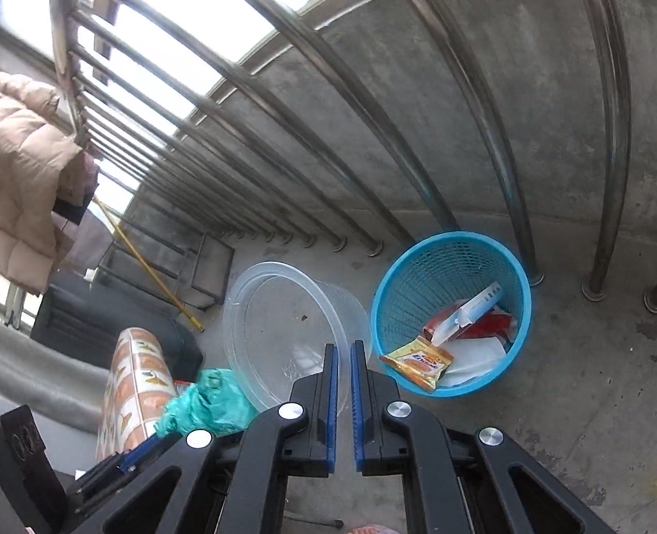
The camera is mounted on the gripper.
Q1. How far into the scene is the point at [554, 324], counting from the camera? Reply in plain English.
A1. The camera is 42.7 cm from the point at [554, 324].

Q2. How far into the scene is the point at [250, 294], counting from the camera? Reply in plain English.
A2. The camera is 15.4 cm from the point at [250, 294].

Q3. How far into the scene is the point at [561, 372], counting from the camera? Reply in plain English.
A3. The camera is 38.1 cm from the point at [561, 372].

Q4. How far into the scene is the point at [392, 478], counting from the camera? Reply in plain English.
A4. The camera is 49.5 cm from the point at [392, 478].

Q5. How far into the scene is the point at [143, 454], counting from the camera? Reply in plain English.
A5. The camera is 14.5 cm from the point at [143, 454].

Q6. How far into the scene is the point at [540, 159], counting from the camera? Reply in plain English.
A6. The camera is 38.9 cm from the point at [540, 159].

